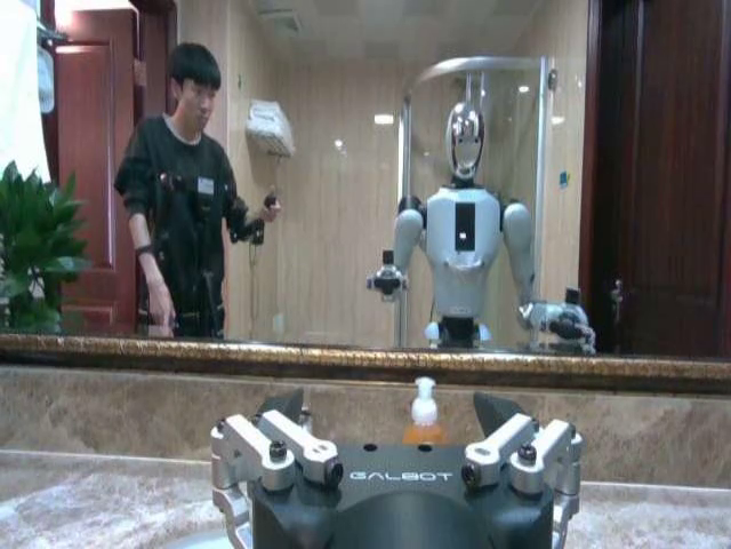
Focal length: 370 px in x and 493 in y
What's the range from the camera to the point at <265, 174>?
A. 81 cm
B. 145 cm
C. 261 cm
D. 470 cm
-> C. 261 cm
Along the viewing direction, how far away is the point at <433, 232>?
A. 143 cm
B. 68 cm
-> A. 143 cm
Estimate the camera's range to the point at <346, 304>.
A. 169 cm
B. 266 cm
C. 418 cm
-> B. 266 cm
